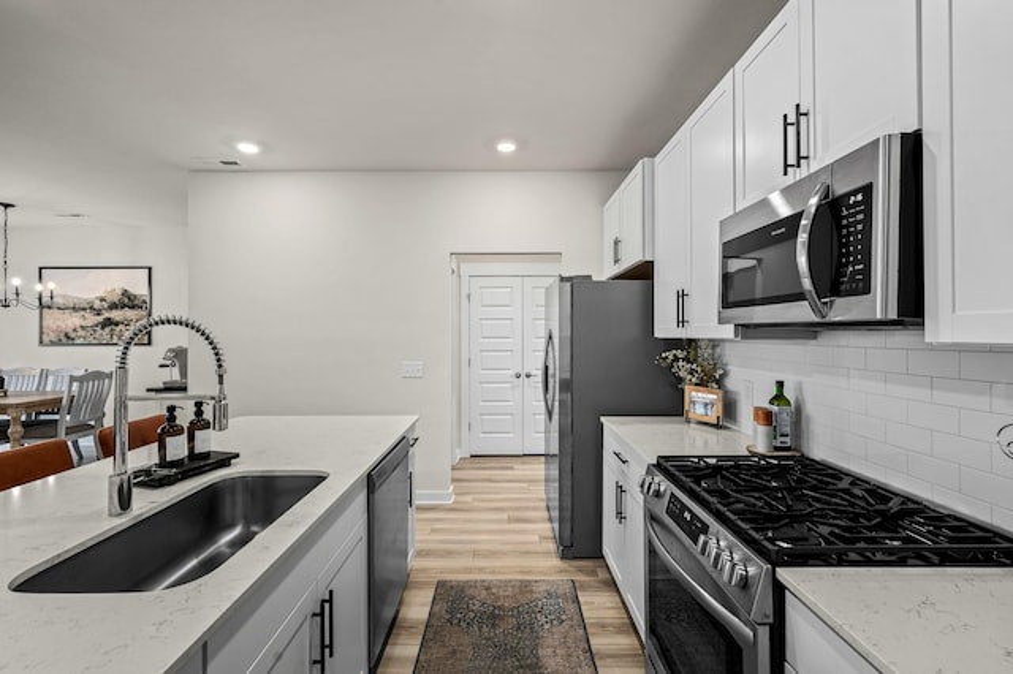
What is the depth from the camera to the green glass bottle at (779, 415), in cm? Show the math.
Opposite edges: (778, 380), (785, 451)
True size parallel to the image plane ≈ 27.7 cm
Apparent size = √((785 - 778)² + (451 - 380)²) = 71 px
Focal length ≈ 530 px
Distance from the camera = focal length × true size / apparent size = 530 × 27.7 / 71 = 206.8 cm
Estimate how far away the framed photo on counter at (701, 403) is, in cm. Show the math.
Opposite edges: (704, 386), (704, 424)
True size parallel to the image plane ≈ 19.0 cm
Apparent size = 424 - 386 = 38 px
Distance from the camera = focal length × true size / apparent size = 530 × 19.0 / 38 = 265.0 cm
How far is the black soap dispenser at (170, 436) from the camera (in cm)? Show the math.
Opposite edges: (171, 404), (173, 467)
True size parallel to the image plane ≈ 19.4 cm
Apparent size = √((173 - 171)² + (467 - 404)²) = 63 px
Distance from the camera = focal length × true size / apparent size = 530 × 19.4 / 63 = 163.2 cm
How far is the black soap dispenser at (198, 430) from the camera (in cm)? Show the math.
Opposite edges: (199, 400), (199, 460)
True size parallel to the image plane ≈ 19.9 cm
Apparent size = 460 - 400 = 60 px
Distance from the camera = focal length × true size / apparent size = 530 × 19.9 / 60 = 175.8 cm
